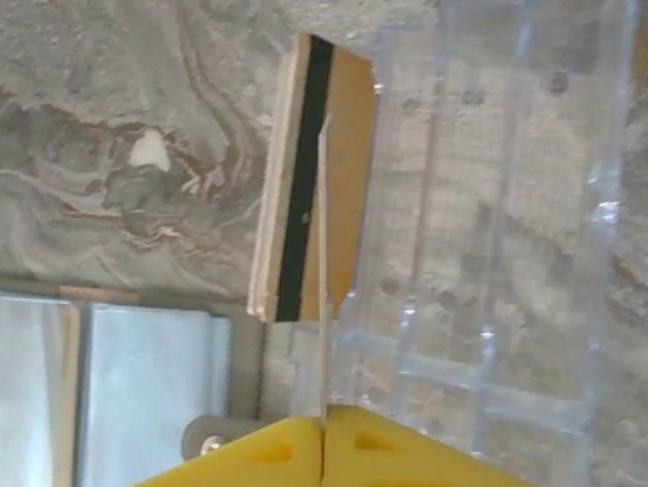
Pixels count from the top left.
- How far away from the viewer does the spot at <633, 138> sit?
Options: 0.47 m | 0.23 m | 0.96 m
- 0.23 m
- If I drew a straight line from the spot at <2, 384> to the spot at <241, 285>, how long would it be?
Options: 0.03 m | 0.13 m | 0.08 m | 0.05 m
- 0.13 m
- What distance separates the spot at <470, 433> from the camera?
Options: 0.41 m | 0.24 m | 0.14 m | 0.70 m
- 0.24 m
